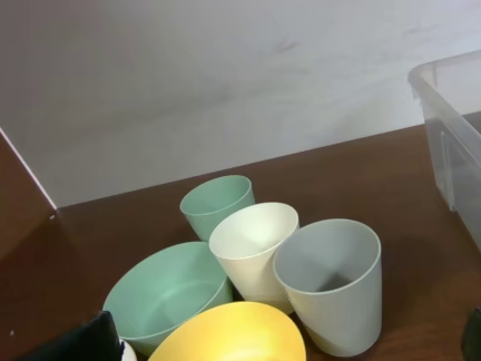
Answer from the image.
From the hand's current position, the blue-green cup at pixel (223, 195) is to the left.
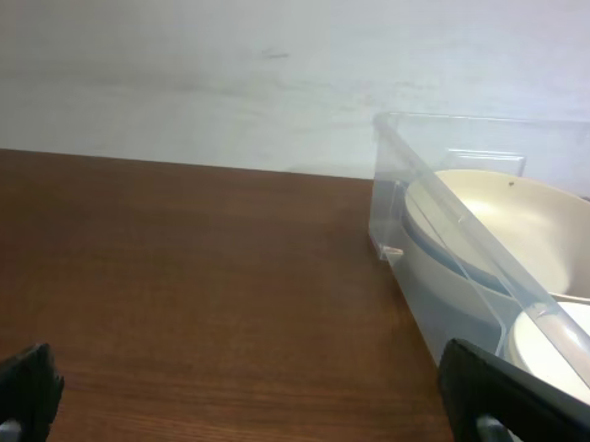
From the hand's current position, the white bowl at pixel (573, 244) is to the right.
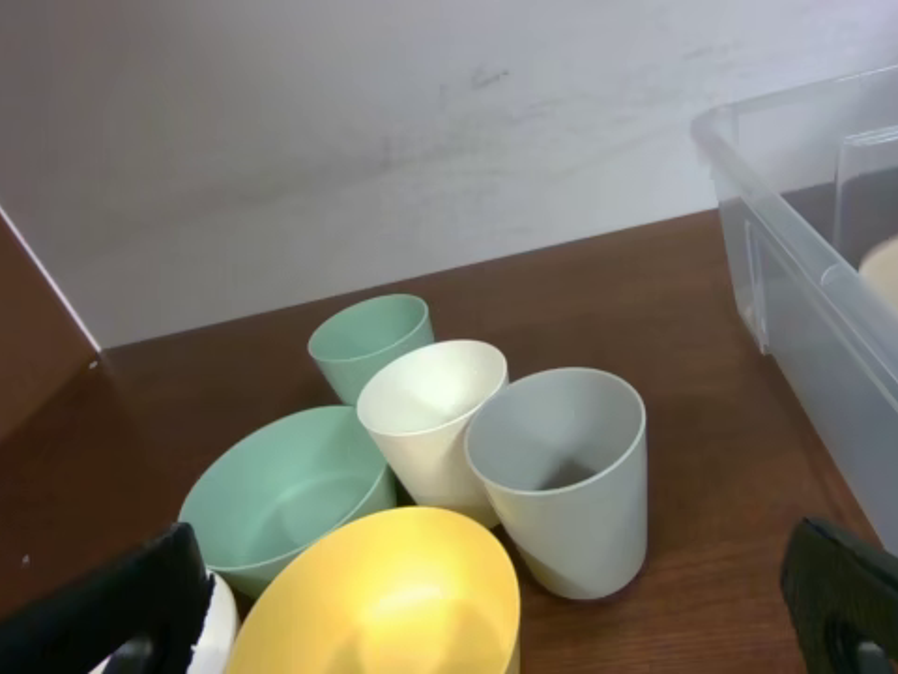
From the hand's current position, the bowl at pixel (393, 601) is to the left.
